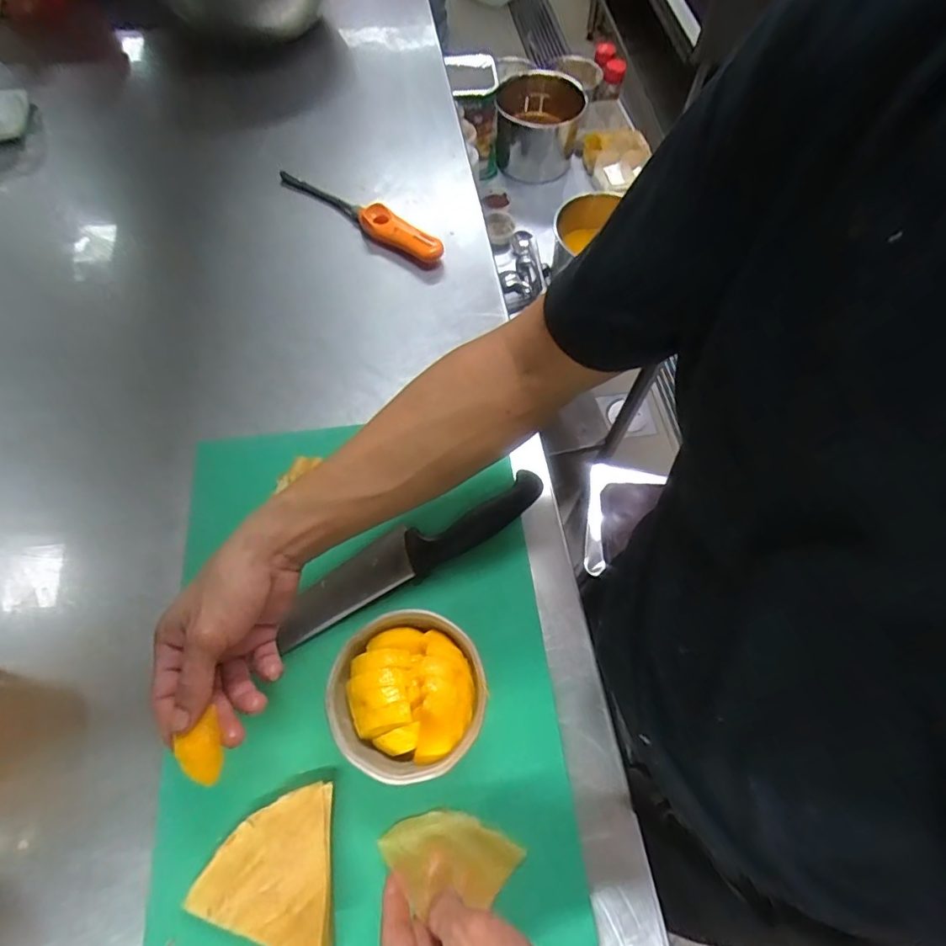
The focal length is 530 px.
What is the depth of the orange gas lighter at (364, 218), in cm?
68.8
